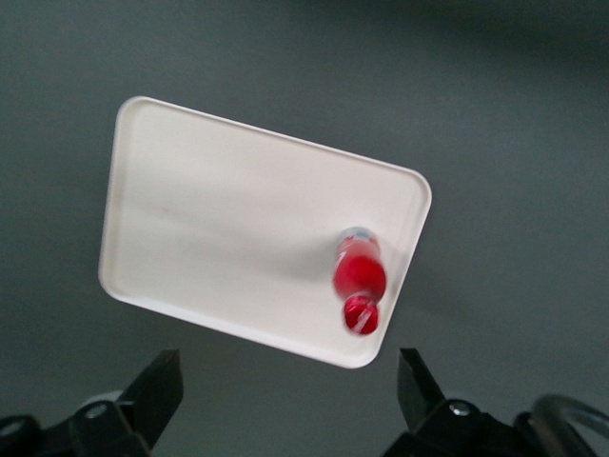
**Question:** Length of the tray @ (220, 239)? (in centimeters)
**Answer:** About 38.6 cm.

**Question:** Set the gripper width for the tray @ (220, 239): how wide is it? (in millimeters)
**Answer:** About 271 mm.

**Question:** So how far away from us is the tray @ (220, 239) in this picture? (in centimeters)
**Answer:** It's about 46.4 cm away.

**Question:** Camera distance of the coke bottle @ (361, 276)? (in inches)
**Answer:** Depth: 12.8 in.

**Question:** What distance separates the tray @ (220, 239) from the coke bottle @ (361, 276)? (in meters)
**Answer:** ~0.212 m

